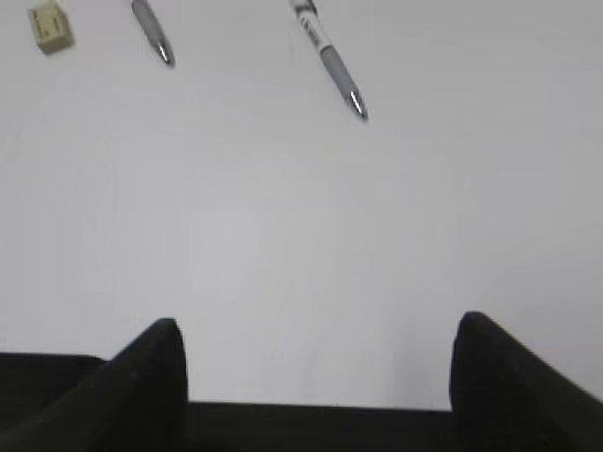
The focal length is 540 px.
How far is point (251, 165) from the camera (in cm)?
35.2
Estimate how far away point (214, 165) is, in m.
0.35
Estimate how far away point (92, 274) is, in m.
0.34
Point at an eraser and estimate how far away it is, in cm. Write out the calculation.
Position in the image: (52, 24)
Edges: (32, 31), (67, 19)
Size in the image = sqrt((67 - 32)^2 + (31 - 19)^2) = 37 px
Real size ≈ 2.5 cm
Depth = focal length * real size / size in the image = 540 * 2.5 / 37 = 36.5 cm
